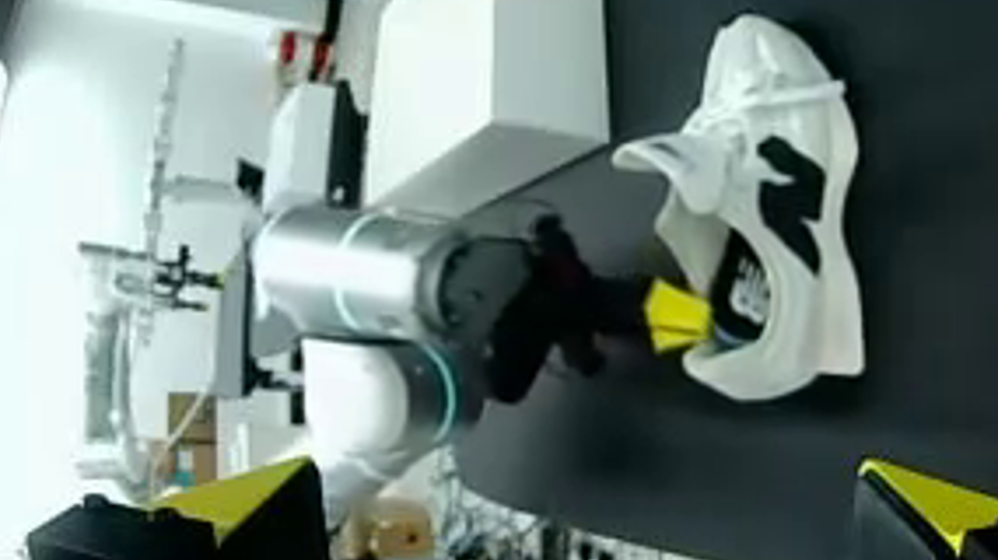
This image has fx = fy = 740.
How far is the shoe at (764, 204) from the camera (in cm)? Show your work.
Physical size ≈ 13.9 cm
Edges: (661, 235), (849, 180)
Apparent size = sqrt((849 - 661)^2 + (235 - 180)^2) = 196 px
Depth = focal length * physical size / apparent size = 740 * 13.9 / 196 = 52.5 cm
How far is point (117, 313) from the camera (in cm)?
154.2
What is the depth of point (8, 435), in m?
3.32
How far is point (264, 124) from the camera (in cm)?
467.1
